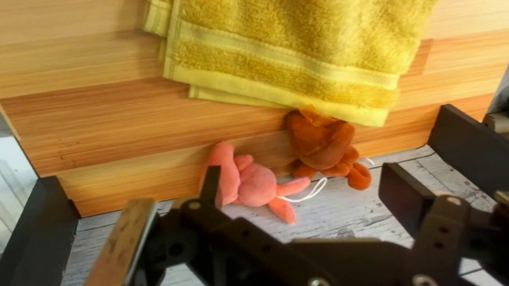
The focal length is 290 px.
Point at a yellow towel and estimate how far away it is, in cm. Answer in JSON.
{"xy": [302, 51], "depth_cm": 18.3}
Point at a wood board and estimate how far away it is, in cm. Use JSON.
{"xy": [99, 118], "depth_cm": 19.5}
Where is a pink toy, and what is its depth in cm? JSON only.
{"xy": [257, 184], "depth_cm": 22.3}
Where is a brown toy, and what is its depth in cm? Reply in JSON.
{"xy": [318, 145], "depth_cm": 21.6}
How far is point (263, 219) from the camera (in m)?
0.230
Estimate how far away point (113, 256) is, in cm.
8.5
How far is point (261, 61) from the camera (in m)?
0.185
